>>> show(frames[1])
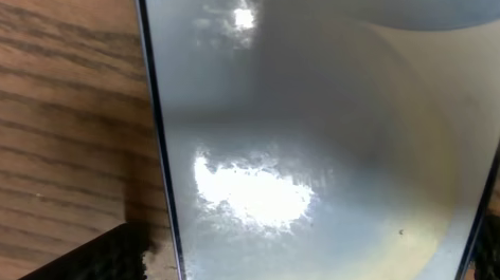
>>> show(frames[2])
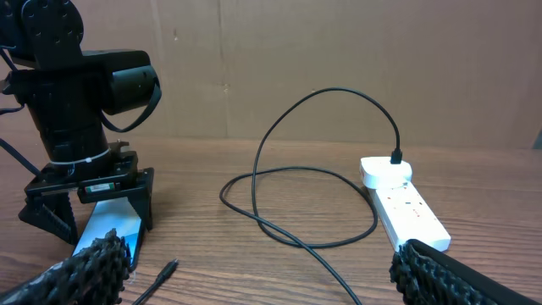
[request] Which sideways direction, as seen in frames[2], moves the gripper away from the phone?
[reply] right
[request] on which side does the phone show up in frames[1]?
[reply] right
